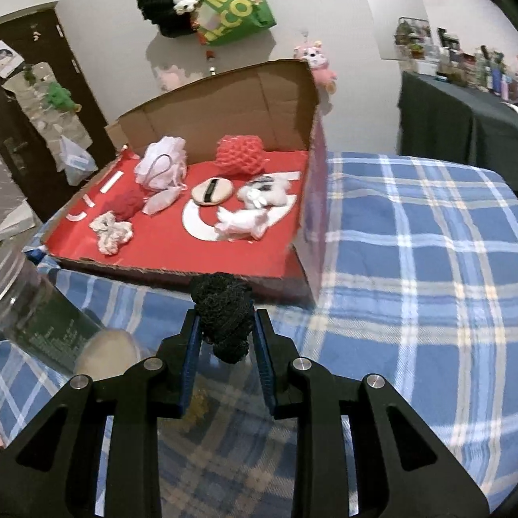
- Sorting the image centre and the blue plaid cloth at x=434, y=294 by x descending, which comes first, the centre or the object?
- the object
- In a horizontally flipped, selfie-style version of this photo, is the blue plaid cloth at x=434, y=294 on the right or left?
- left
